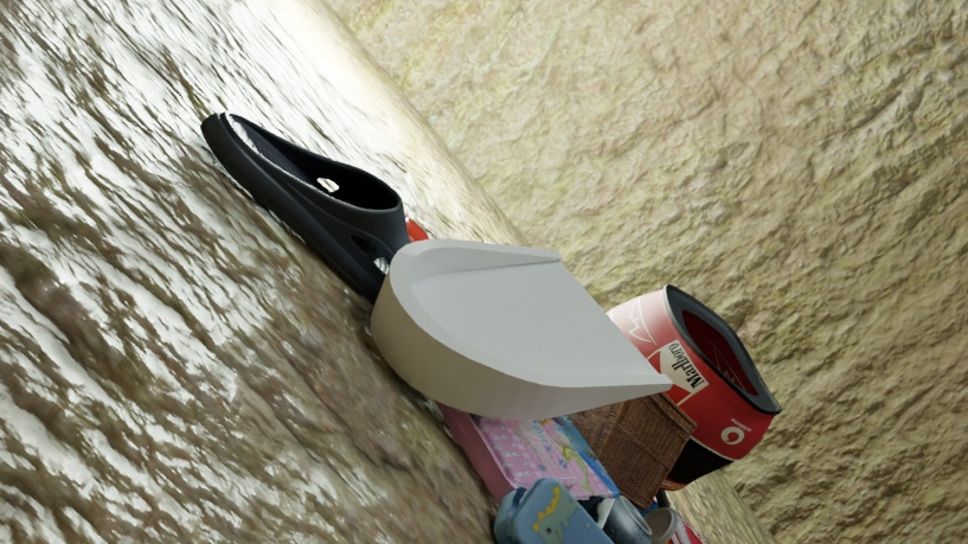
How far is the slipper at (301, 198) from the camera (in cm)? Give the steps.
Opposite edges: (205, 118), (384, 279)
Real size parallel to the image plane ≈ 20.9 cm
Apparent size = √((384 − 205)² + (279 − 118)²) = 241 px
Focal length ≈ 1090 px
Depth = focal length × real size / apparent size = 1090 × 20.9 / 241 = 94.5 cm
